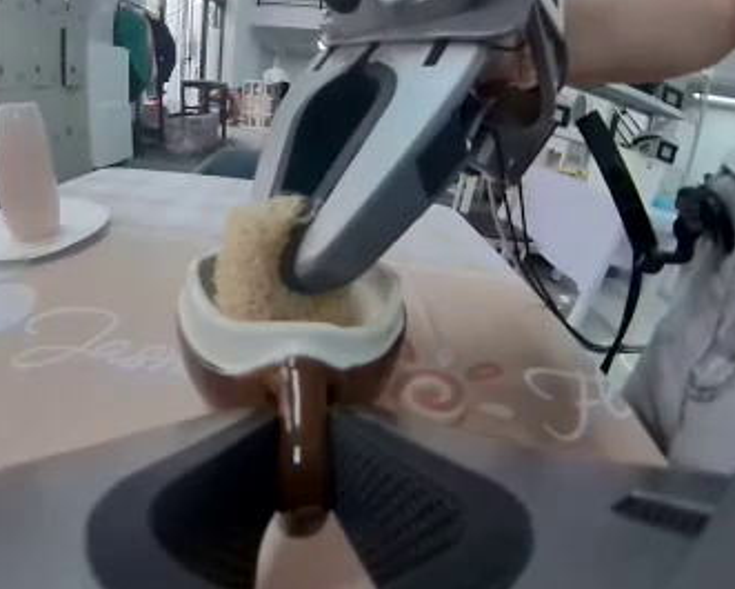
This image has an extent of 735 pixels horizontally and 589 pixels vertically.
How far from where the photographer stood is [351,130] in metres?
0.144

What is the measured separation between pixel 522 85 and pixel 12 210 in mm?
385

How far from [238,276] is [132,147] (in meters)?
3.200

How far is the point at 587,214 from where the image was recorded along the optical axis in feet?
4.942

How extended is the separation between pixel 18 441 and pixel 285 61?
220.21 inches

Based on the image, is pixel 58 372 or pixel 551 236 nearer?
pixel 58 372

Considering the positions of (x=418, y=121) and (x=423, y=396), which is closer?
(x=418, y=121)

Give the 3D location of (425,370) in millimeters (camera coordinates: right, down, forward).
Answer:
(35, 46, 206)

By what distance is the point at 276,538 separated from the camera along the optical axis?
0.112 metres

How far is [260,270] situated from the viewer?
0.345 ft

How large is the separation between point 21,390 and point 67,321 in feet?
0.194

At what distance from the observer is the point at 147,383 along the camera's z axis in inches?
5.79

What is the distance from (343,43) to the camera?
12.9 centimetres

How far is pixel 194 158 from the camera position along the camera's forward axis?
2552mm

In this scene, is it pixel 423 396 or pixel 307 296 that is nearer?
pixel 307 296

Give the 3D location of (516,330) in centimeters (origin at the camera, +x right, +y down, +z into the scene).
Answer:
(11.7, 2.9, 26.3)

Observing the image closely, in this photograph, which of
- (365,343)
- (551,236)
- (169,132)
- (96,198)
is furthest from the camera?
(169,132)

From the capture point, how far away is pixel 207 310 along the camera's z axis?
115mm

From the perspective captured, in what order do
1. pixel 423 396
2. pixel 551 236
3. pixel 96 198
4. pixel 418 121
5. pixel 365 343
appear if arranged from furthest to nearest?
pixel 551 236
pixel 96 198
pixel 423 396
pixel 365 343
pixel 418 121

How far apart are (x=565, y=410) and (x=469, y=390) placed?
6.3cm

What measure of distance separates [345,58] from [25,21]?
2.444 m

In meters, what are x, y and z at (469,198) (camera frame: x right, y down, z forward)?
(0.591, -0.526, 1.850)

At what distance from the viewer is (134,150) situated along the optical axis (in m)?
2.415
